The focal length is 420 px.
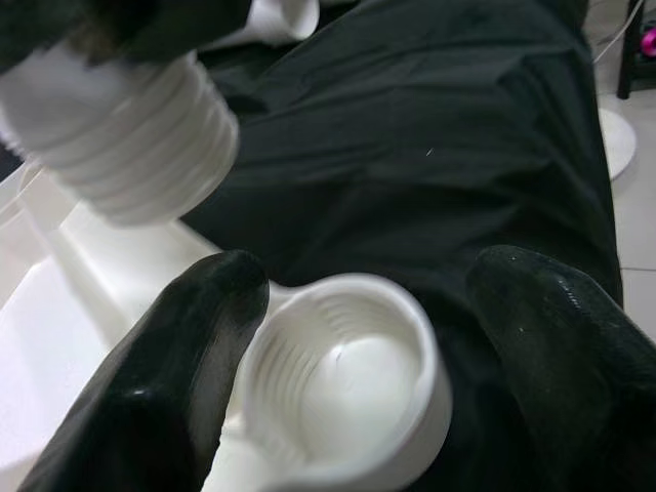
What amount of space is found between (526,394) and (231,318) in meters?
0.055

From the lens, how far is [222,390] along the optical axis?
76mm

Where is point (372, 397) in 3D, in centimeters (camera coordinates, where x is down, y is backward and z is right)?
(5.3, -14.9, 1.4)

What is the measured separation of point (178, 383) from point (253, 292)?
0.034 m

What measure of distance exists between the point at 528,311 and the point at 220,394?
0.058 metres

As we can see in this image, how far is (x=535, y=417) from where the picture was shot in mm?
71

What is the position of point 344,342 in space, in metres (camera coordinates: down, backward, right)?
(0.037, -0.164, 0.004)

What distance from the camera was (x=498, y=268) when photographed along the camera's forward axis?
0.086 m

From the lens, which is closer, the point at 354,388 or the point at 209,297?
the point at 209,297

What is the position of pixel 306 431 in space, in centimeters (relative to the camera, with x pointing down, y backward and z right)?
(6.4, -14.6, -0.9)

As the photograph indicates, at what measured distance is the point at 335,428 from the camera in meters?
0.146

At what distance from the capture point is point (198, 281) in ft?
0.246

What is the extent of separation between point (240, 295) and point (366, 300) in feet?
0.288

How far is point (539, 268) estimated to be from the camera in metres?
0.077

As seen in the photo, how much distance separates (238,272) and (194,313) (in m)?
0.019

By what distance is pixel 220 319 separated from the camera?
0.072 meters

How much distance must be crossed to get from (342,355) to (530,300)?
3.79 inches

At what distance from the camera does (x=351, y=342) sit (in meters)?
0.164

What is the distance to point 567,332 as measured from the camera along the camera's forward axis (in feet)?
0.221

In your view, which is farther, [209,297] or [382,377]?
[382,377]
